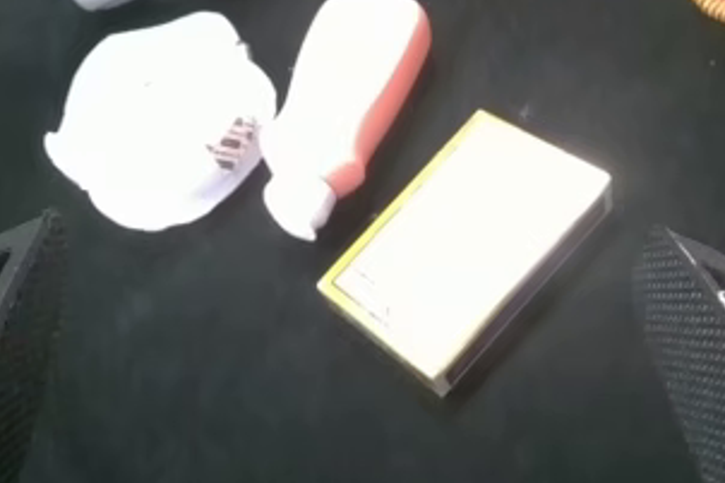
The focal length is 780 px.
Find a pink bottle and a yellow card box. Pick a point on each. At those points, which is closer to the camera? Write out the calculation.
Pink bottle: at (363, 49), depth ≈ 32.8 cm
Yellow card box: at (450, 263), depth ≈ 28.0 cm
Compare the depths: 28.0 < 32.8
Closer to the camera: yellow card box
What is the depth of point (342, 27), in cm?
33.8
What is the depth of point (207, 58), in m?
0.352
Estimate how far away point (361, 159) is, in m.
0.320
